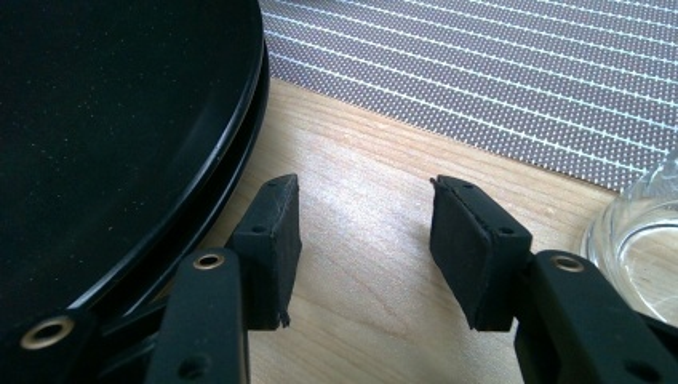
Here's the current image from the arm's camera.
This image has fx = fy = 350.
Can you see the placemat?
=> yes
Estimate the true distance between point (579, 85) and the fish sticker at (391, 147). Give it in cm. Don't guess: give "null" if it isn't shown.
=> null
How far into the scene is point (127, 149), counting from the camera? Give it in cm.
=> about 11.4 centimetres
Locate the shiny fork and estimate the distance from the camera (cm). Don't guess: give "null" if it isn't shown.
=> null
